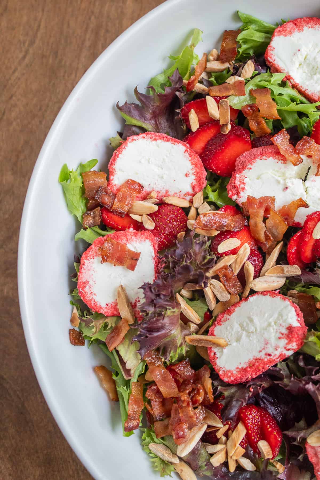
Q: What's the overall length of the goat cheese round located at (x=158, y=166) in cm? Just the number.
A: 5.0
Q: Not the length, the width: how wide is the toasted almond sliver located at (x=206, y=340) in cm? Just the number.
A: 0.6
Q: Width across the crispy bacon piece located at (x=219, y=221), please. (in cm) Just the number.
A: 1.0
